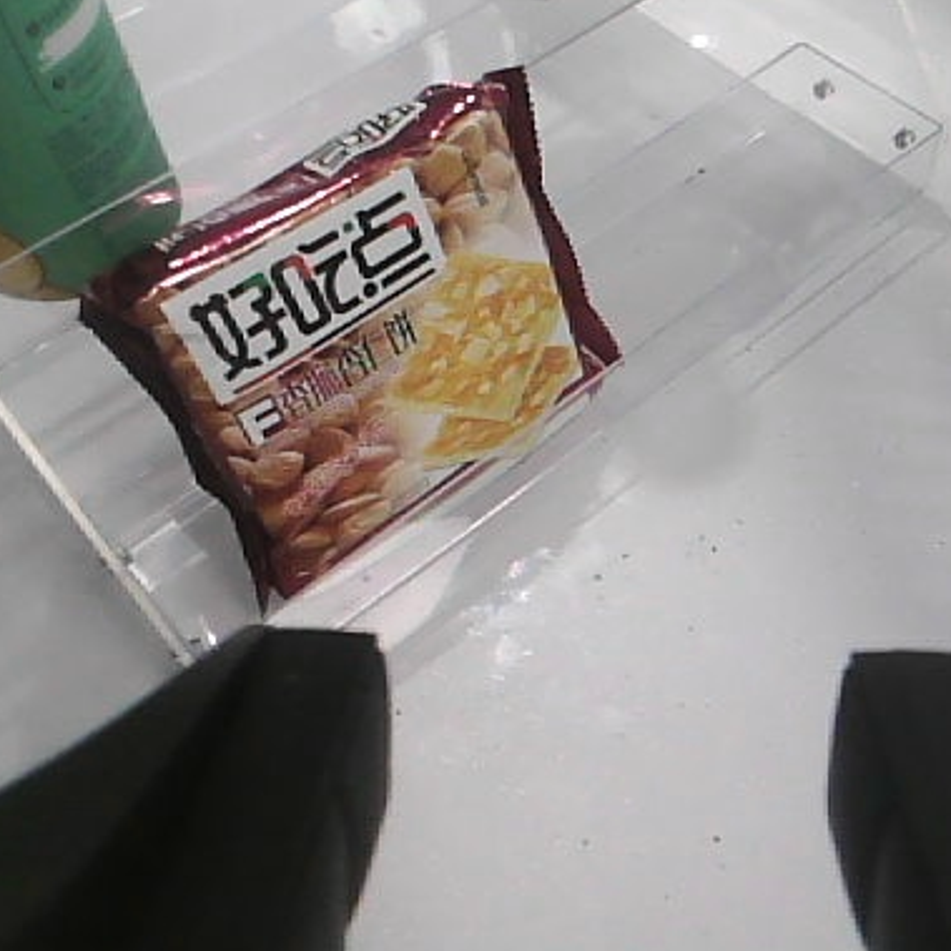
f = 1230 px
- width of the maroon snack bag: 5.3 inches
